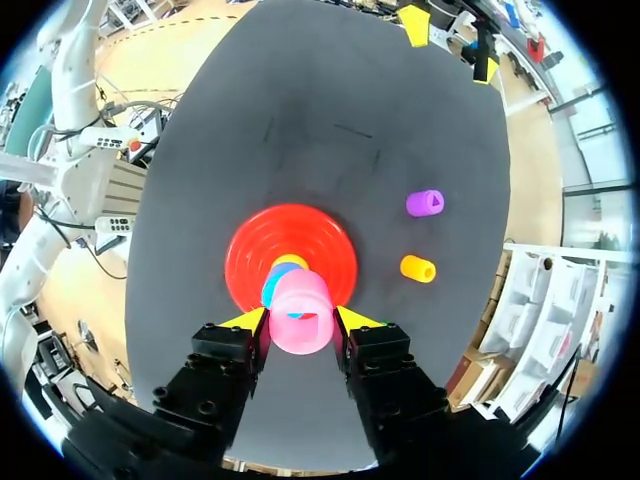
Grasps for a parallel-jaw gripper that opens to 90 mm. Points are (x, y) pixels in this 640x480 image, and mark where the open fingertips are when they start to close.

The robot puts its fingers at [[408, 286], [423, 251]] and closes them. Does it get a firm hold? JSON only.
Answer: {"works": true}

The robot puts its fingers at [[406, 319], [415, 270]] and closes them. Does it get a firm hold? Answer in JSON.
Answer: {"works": false, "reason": "finger_hits_object"}

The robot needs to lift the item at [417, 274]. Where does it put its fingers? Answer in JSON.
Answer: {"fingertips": [[408, 285], [421, 251]]}

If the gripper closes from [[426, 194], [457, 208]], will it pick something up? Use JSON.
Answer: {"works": false, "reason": "finger_hits_object"}

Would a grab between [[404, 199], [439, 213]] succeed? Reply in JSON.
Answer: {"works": true}

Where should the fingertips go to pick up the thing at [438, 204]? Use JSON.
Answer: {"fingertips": [[418, 185], [425, 223]]}

